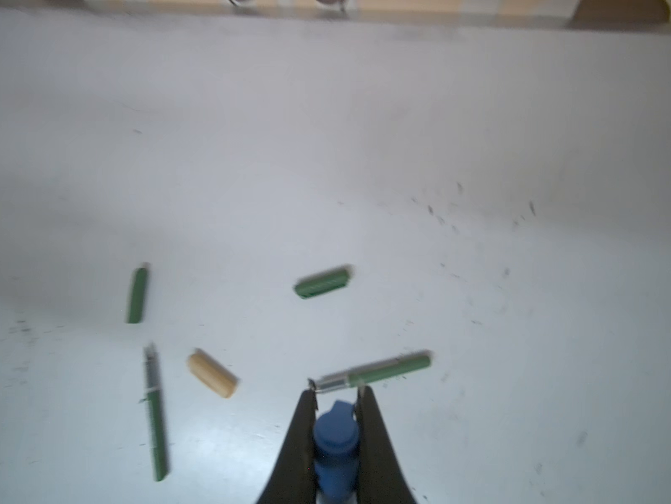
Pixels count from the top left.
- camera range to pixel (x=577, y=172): 28 cm
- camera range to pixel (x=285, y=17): 37 cm
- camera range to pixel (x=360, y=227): 30 cm
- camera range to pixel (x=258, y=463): 28 cm
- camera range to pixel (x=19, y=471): 32 cm
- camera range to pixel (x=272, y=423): 29 cm
